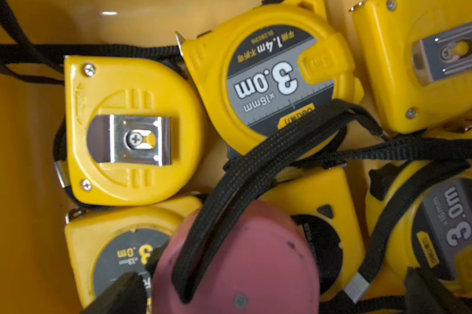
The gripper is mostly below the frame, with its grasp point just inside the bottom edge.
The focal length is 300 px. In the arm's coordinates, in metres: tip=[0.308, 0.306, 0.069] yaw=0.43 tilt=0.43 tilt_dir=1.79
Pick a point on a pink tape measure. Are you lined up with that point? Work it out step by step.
Pink tape measure: at (236, 301)
Spot straight below the gripper: (271, 278)
Offset right in the picture ~ -0.012 m
Offset up in the picture ~ -0.008 m
Picture right, in the arm's axes = (cos(yaw), sin(yaw)) = (cos(0.43), sin(0.43)) = (0.909, 0.417)
Picture up, in the arm's axes = (-sin(yaw), cos(yaw)) = (-0.417, 0.909)
Move = offset right * picture right + offset up * picture up = -0.012 * (0.909, 0.417) + (-0.008) * (-0.417, 0.909) = (-0.008, -0.012) m
Goal = tip + move = (0.308, 0.306) + (-0.008, -0.012) = (0.300, 0.294) m
Distance to move = sqrt((-0.008)**2 + (-0.012)**2) = 0.014 m
Lined up (within 0.02 m)? 0.014 < 0.02, so yes
